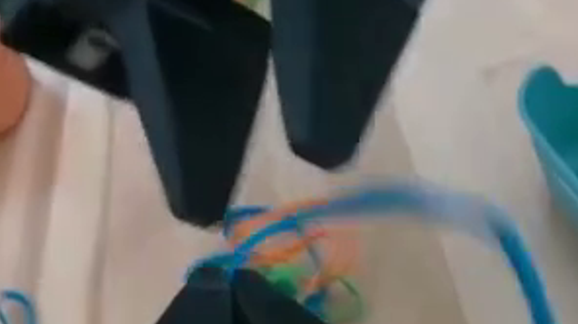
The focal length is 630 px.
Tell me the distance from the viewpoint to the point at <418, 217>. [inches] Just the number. 12.8
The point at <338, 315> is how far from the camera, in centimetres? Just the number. 30.3
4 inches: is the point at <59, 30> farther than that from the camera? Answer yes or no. Yes
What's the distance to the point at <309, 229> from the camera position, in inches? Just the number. 13.4
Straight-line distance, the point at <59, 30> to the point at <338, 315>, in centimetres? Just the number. 18.6
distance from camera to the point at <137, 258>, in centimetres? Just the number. 36.6
